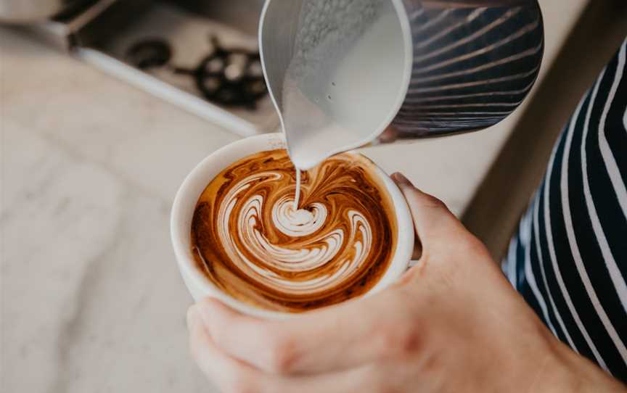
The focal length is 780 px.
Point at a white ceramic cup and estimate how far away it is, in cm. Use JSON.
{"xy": [211, 172], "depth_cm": 33.9}
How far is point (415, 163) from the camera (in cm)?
42.6
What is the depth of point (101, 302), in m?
0.377
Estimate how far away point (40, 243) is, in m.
0.395
